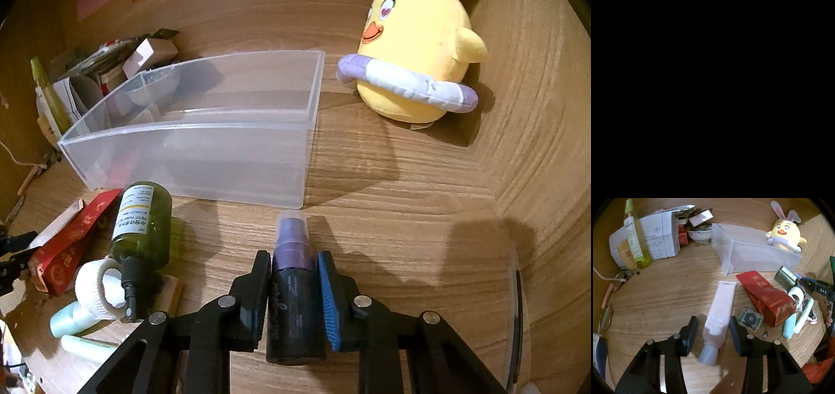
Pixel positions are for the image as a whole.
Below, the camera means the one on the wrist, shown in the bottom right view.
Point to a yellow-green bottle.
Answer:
[638, 247]

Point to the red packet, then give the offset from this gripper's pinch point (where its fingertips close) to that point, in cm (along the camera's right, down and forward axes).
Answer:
(766, 297), offset (7.8, -3.2, -1.1)

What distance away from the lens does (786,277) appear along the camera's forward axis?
156 mm

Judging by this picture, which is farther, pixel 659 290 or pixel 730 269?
pixel 730 269

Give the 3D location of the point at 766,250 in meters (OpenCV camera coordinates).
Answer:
(0.105, -0.090, 0.149)

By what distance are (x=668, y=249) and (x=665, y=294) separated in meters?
0.134

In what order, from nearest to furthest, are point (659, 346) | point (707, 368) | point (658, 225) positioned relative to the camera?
1. point (659, 346)
2. point (707, 368)
3. point (658, 225)

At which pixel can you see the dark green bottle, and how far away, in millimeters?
(785, 278), 160 millimeters

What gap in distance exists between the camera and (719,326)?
11.7 centimetres

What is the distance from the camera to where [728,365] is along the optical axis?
92 millimetres

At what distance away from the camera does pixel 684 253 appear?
0.794ft

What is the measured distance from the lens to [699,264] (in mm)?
208

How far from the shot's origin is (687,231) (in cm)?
23.8

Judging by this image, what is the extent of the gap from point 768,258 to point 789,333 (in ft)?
0.521

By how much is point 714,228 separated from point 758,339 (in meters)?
0.257

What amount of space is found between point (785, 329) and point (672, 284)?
8.69 inches

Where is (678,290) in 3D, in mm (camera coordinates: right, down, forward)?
(-64, -10, 160)

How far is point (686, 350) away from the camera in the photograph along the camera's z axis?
61 millimetres

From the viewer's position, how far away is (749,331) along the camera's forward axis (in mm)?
121

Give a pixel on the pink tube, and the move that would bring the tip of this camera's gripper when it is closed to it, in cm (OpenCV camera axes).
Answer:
(721, 309), offset (1.2, -1.4, 0.3)

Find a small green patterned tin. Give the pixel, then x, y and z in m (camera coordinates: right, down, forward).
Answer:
(750, 319), at (0.052, 0.034, 0.121)

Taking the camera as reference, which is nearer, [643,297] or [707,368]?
[707,368]
